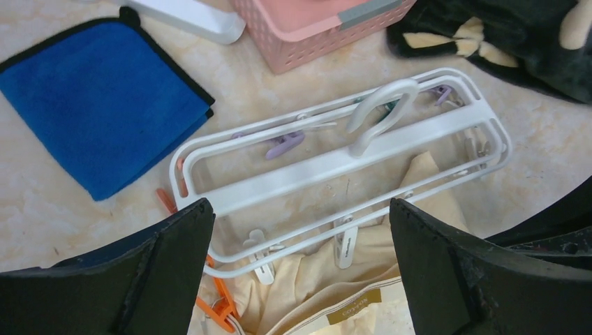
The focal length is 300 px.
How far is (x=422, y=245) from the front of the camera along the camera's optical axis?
4.24 inches

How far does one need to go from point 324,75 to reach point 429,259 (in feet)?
0.988

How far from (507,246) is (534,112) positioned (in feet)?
0.812

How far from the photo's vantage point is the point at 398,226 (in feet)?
0.444

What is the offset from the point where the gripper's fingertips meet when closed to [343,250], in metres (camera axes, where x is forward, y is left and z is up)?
(0.157, -0.043, -0.065)

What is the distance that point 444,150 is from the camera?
1.221 ft

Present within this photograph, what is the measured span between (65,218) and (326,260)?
26.0 centimetres

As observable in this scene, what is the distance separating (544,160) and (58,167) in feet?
1.874

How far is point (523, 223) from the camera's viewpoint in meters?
0.257

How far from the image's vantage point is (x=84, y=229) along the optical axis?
0.288 m

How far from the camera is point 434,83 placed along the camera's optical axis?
0.359m

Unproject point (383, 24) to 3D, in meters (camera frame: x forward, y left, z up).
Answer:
(0.372, -0.103, 0.178)

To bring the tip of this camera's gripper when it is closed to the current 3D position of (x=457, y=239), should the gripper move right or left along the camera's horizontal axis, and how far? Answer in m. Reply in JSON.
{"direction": "right", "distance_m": 0.049}

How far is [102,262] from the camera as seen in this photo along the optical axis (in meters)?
0.075

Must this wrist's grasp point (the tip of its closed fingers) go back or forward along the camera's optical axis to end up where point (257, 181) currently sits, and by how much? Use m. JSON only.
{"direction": "forward", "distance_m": 0.152}

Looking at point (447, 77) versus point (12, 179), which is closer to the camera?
point (12, 179)

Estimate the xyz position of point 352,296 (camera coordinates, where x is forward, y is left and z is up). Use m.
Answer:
(0.288, -0.049, -0.123)

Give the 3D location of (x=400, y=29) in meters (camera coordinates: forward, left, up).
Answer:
(0.387, -0.128, 0.178)

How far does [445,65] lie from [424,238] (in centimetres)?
36.5

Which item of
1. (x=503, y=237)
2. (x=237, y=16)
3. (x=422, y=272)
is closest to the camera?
(x=422, y=272)

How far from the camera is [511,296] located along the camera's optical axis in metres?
0.061

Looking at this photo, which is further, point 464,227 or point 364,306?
point 464,227

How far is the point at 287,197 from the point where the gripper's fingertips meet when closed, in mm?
180

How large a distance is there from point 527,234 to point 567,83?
0.253 meters

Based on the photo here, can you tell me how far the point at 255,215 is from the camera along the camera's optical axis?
0.318m

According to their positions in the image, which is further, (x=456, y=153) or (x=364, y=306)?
(x=456, y=153)

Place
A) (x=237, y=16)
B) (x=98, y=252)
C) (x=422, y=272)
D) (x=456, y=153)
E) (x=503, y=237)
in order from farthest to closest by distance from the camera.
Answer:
(x=456, y=153)
(x=237, y=16)
(x=503, y=237)
(x=422, y=272)
(x=98, y=252)
